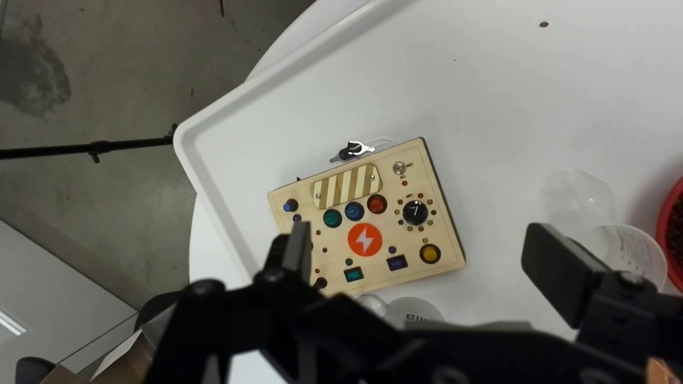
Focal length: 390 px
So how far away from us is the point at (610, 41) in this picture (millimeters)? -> 376 mm
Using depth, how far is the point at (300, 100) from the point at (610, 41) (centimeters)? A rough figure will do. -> 33 cm
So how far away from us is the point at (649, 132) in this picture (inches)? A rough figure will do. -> 15 in
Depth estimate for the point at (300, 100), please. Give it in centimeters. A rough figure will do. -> 47 cm
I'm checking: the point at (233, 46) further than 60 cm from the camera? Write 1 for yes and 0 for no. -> 1
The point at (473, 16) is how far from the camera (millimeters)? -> 405 mm
